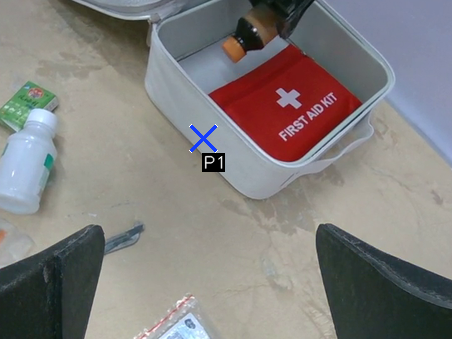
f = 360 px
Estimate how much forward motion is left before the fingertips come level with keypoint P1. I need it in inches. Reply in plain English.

About 8.5 in along the axis.

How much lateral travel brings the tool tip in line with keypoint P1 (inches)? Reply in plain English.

My estimate is 0.4 in to the left.

